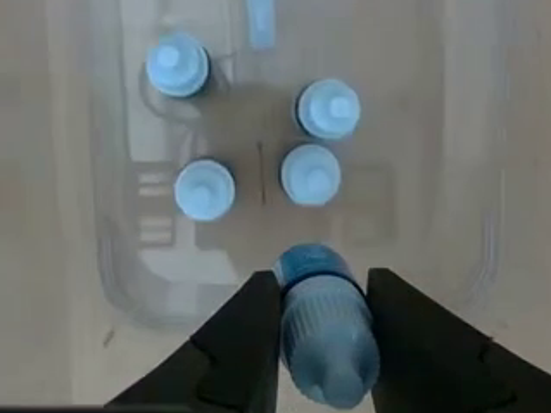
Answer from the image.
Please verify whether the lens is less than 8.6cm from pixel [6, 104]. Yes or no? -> No.
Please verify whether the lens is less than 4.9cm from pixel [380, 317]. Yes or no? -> No.
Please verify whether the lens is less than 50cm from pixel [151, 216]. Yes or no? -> Yes.
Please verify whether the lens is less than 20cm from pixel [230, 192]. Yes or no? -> Yes.
